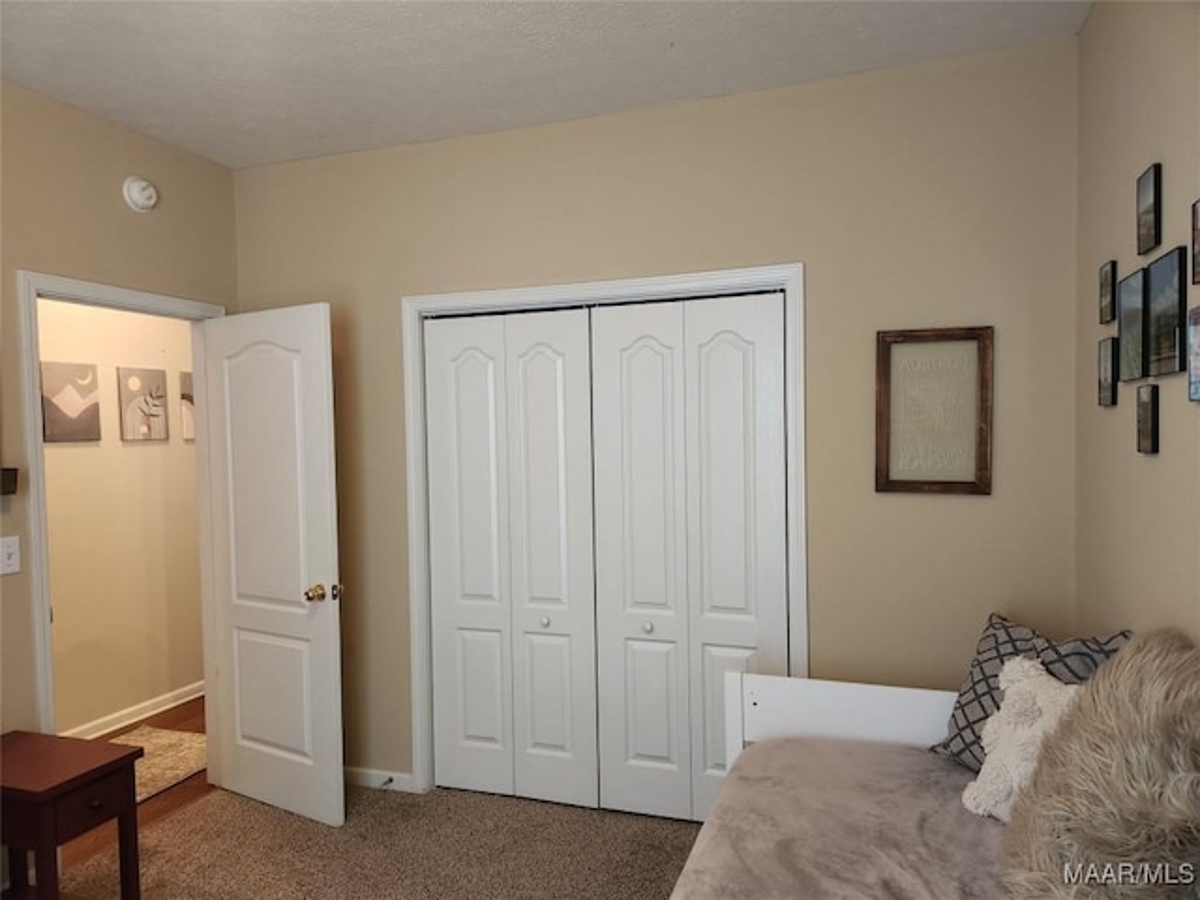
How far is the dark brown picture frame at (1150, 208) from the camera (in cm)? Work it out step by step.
Edges: (1149, 165), (1149, 252)
Actual span ≈ 18.7 cm
Span in the image = 252 − 165 = 87 px
Focal length ≈ 800 px
Depth = focal length × actual span / span in the image = 800 × 18.7 / 87 = 172.0 cm
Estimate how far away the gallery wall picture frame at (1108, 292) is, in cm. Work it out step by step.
Edges: (1107, 261), (1107, 324)
Actual span ≈ 16.4 cm
Span in the image = 324 − 261 = 63 px
Depth = focal length × actual span / span in the image = 800 × 16.4 / 63 = 208.3 cm
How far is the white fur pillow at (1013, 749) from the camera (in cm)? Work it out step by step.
Edges: (1045, 669), (968, 810)
Actual span ≈ 36.0 cm
Span in the image = √((1045 − 968)² + (810 − 669)²) = 161 px
Depth = focal length × actual span / span in the image = 800 × 36.0 / 161 = 178.9 cm
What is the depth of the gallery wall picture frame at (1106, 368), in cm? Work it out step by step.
Edges: (1107, 336), (1107, 408)
Actual span ≈ 18.4 cm
Span in the image = 408 − 336 = 72 px
Depth = focal length × actual span / span in the image = 800 × 18.4 / 72 = 204.4 cm
